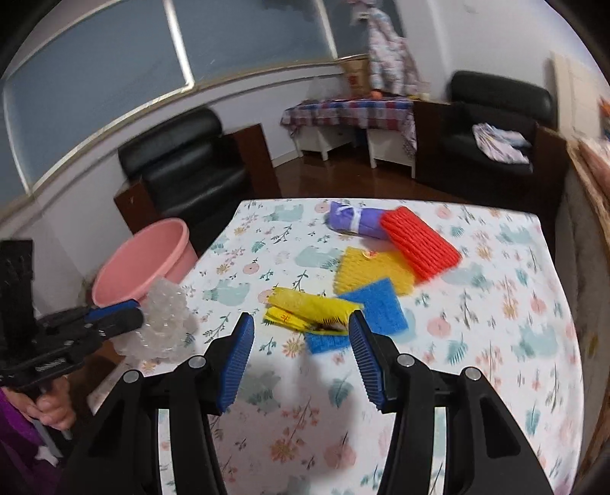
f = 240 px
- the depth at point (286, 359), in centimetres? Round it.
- The range from the camera to point (286, 359) is 20 cm.
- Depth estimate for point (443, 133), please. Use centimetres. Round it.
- In this image, the depth of point (443, 133) is roughly 98 cm.
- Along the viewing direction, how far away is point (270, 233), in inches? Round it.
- Point (270, 233) sits 14 in from the camera.
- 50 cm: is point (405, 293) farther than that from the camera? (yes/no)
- no
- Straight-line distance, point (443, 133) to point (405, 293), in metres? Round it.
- The 3D distance between point (443, 133) and point (405, 293) comes to 1.23 m.
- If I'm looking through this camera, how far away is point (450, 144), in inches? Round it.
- Point (450, 144) lies at roughly 38 in from the camera.
